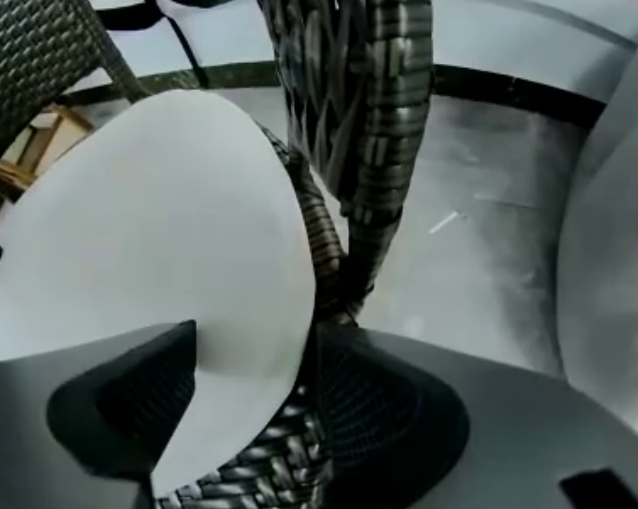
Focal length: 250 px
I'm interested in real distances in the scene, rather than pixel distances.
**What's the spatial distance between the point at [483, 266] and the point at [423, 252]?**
12.8 cm

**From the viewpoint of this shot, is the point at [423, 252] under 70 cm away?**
yes

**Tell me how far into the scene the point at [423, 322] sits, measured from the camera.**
51.4 cm

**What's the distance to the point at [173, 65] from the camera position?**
51.8 cm

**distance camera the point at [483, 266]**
51.4 cm

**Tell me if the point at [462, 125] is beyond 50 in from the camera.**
no

